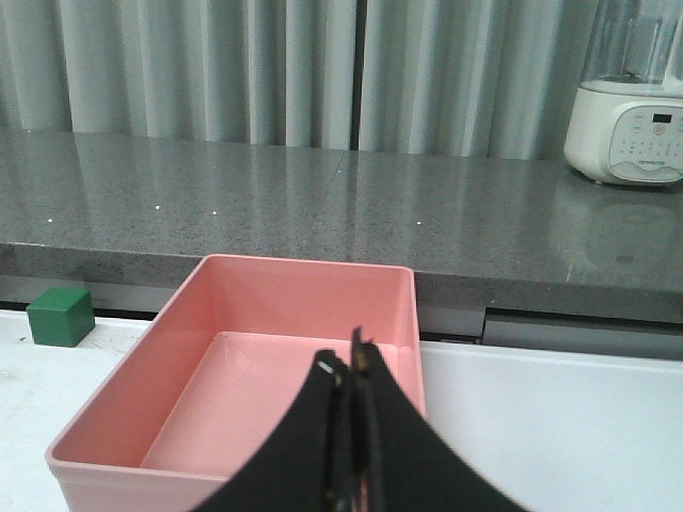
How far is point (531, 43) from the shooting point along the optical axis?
3.599ft

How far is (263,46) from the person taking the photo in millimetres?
1138

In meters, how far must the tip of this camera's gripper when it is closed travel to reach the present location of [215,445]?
0.403

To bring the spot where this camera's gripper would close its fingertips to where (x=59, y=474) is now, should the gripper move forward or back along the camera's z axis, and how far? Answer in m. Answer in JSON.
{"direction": "forward", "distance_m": 0.211}

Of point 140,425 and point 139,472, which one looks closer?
point 139,472

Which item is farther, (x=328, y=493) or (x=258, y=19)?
(x=258, y=19)

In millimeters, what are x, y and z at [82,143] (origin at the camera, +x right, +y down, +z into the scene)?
(-532, -209, 1105)

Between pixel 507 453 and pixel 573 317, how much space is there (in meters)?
0.225

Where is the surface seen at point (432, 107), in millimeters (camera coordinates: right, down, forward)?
(207, -299, 1154)

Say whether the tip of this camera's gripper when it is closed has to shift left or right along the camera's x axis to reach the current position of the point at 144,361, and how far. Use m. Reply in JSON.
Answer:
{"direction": "left", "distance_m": 0.168}

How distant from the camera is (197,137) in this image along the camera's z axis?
49.33 inches

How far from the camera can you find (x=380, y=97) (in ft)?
3.797

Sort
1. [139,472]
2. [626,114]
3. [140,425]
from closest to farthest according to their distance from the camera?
[139,472]
[140,425]
[626,114]

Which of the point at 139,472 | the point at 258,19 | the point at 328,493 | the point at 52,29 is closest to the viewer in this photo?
the point at 328,493

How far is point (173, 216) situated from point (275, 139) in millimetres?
543

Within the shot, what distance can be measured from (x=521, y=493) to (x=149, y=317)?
47.1 cm

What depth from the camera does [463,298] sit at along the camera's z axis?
0.622 m

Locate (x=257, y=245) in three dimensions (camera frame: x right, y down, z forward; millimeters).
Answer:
(-102, 3, 669)

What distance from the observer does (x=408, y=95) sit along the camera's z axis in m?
1.157

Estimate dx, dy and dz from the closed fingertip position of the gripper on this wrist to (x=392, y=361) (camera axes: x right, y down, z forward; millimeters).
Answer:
(59, 102, 483)

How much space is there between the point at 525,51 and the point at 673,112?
1.094ft

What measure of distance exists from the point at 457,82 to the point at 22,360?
3.132 feet

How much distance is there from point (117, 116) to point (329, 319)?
0.914m

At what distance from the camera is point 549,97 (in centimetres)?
113.2

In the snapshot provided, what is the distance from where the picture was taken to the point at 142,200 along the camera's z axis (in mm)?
803

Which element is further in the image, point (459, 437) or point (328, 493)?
point (459, 437)

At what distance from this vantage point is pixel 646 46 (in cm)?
97.6
